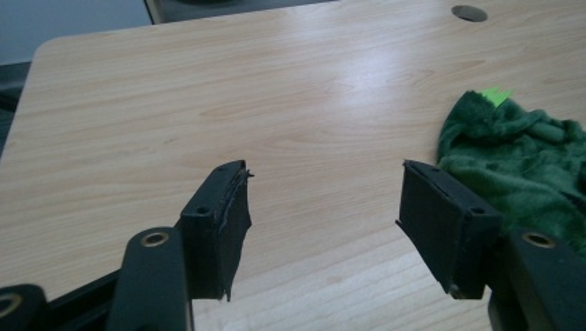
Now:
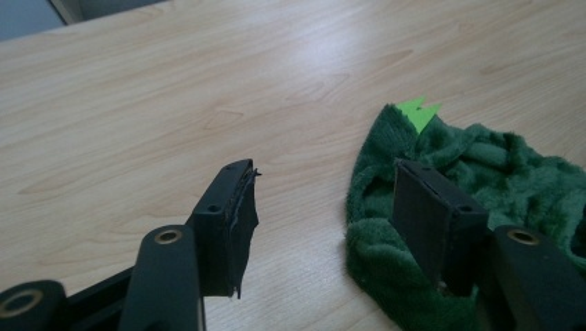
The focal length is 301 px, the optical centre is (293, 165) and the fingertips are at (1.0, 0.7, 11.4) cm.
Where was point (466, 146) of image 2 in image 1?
[532, 122]
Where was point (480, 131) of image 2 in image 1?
[542, 115]
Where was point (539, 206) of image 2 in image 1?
out of view
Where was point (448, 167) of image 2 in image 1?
[516, 136]
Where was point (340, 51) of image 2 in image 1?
[421, 56]
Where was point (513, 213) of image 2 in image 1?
[569, 168]
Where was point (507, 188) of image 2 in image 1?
[565, 150]
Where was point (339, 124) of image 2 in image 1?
[427, 102]
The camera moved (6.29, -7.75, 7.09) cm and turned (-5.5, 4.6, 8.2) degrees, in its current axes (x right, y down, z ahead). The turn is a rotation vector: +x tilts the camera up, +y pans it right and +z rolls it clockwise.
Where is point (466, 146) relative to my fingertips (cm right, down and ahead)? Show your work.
Same point in image 1: (532, 122)
Lens distortion: small
With the camera's turn undone = (532, 122) rotated by (5.5, -4.6, -8.2) degrees = (490, 64)
Parallax in y = 64 - 146 = -82 px
Pixels from centre = 64 - 165 = -101 px
Depth = (focal length * move down - pixels from centre * move ahead) / parallax = (301 * (-7.75) - (-101) * 7.09) / (-82) = (-2332.75 - (-716.09)) / (-82) = -1616.66 / (-82) = 19.7 cm
Right of the camera = (x - centre x) * depth / focal length = (466 - 293) * 19.7 / 301 = 11.3 cm
Down from the camera = (y - centre y) * depth / focal length = (146 - 165) * 19.7 / 301 = -1.2 cm
Offset = (right, down, depth) - fingertips = (11.3, -1.2, 19.7) - (1.0, 0.7, 11.4) = (10.3, -1.9, 8.3) cm
Between the fingers? no
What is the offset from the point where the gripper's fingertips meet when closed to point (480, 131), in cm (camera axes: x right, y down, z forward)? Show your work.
Same point in image 1: (542, 115)
Lens distortion: small
With the camera's turn undone = (542, 115) rotated by (5.5, -4.6, -8.2) degrees = (498, 56)
Parallax in y = 56 - 131 = -75 px
Pixels from centre = 56 - 165 = -109 px
Depth = (focal length * move down - pixels from centre * move ahead) / parallax = (301 * (-7.75) - (-109) * 7.09) / (-75) = (-2332.75 - (-772.81)) / (-75) = -1559.94 / (-75) = 20.8 cm
Right of the camera = (x - centre x) * depth / focal length = (480 - 293) * 20.8 / 301 = 12.9 cm
Down from the camera = (y - centre y) * depth / focal length = (131 - 165) * 20.8 / 301 = -2.3 cm
Offset = (right, down, depth) - fingertips = (12.9, -2.3, 20.8) - (1.0, 0.7, 11.4) = (11.9, -3.0, 9.4) cm
Between the fingers? no
